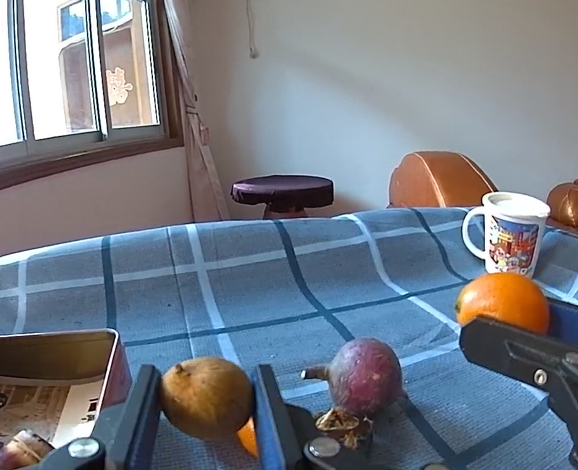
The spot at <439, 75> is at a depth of 2270 mm.
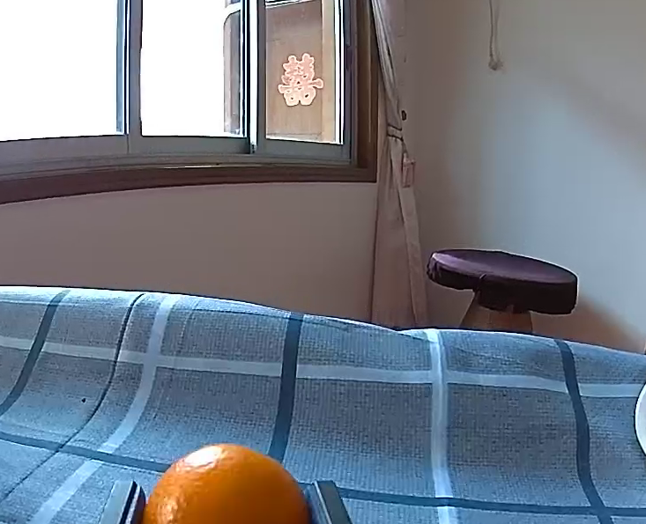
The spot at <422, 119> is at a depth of 2594 mm.
